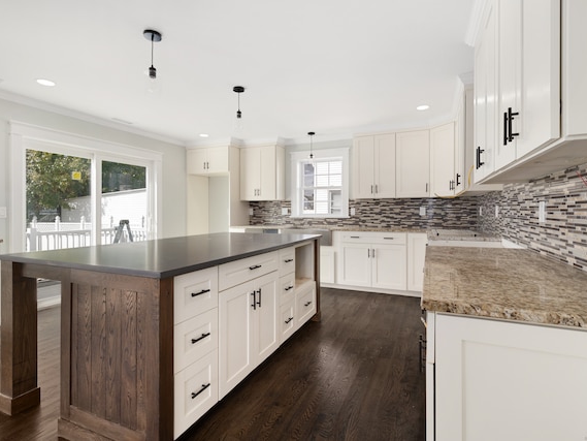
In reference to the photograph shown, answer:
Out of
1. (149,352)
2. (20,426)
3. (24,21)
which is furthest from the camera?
(24,21)

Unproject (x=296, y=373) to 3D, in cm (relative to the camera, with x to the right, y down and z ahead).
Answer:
(2, 107, 222)

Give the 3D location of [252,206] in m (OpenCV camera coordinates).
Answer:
(-0.76, -0.27, 5.85)

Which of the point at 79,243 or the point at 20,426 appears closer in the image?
the point at 20,426

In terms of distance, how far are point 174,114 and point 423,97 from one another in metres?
2.95

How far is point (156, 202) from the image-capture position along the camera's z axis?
16.4 ft

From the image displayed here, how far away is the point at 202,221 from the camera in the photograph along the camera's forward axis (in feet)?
19.5

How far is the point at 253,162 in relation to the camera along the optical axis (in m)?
5.48

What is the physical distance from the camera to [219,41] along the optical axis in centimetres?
233

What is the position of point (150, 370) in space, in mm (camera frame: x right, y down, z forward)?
(-614, 641, 1360)

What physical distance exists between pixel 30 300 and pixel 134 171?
337 centimetres

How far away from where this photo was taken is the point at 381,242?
171 inches

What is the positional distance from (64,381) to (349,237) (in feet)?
11.7

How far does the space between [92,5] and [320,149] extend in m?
3.73

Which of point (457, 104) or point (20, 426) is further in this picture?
point (457, 104)

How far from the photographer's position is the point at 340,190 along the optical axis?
17.1 ft

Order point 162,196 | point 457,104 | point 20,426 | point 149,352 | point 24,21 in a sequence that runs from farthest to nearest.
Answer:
point 162,196, point 457,104, point 24,21, point 20,426, point 149,352

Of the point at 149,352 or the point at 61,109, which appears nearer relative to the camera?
the point at 149,352

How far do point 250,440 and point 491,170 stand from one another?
180 centimetres

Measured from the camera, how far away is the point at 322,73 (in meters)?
2.85

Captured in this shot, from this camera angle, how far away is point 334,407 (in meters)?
1.84

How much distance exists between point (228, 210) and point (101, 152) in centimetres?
213

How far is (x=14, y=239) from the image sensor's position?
3399 millimetres
